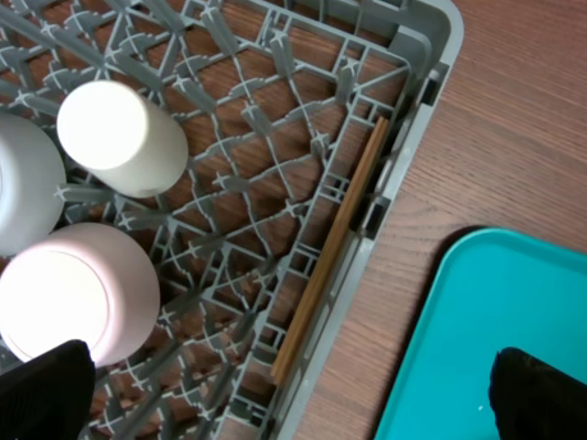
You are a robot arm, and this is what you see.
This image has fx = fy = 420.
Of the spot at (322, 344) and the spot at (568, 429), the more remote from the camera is the spot at (322, 344).
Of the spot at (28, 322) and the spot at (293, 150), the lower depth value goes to the spot at (28, 322).
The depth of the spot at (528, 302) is 36.9 centimetres.
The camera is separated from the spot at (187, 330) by 37.6 centimetres.
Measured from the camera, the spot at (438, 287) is 36.8 centimetres away.
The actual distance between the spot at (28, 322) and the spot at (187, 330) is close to 12.7 centimetres.
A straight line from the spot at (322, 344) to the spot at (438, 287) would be 14.6 centimetres long.
